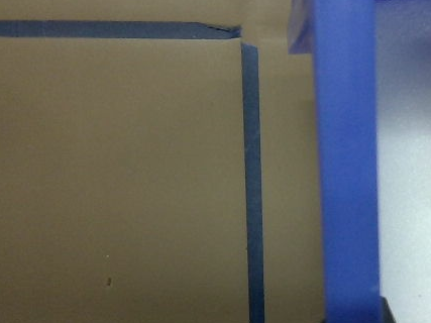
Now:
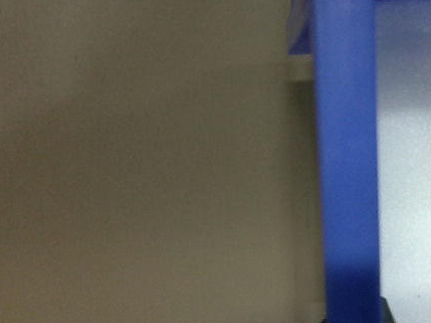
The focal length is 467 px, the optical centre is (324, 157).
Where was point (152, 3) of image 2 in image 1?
out of view
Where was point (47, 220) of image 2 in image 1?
out of view
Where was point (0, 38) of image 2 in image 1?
out of view
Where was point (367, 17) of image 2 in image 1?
moved
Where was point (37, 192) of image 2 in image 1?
out of view
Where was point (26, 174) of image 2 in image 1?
out of view
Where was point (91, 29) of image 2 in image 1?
out of view
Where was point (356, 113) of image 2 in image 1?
moved
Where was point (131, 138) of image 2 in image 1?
out of view
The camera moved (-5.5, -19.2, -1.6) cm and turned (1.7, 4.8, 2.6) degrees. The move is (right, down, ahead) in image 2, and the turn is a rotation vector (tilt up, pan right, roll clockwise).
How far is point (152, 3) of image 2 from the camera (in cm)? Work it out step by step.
In image 1: out of view, so can't triangulate
Estimated depth: about 25.3 cm
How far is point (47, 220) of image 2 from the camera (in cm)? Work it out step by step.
In image 1: out of view, so can't triangulate
Estimated depth: about 26.1 cm
